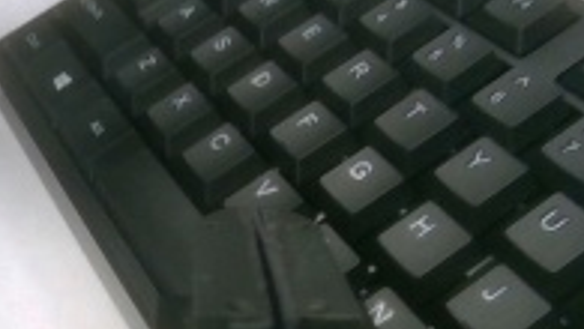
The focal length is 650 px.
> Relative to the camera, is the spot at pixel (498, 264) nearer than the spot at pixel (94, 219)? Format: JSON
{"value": true}
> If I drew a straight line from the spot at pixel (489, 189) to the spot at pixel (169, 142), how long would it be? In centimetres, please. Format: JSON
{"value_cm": 7.4}
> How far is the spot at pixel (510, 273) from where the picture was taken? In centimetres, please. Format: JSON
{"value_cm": 12.5}
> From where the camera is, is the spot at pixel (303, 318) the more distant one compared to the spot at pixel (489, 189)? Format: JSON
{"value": false}
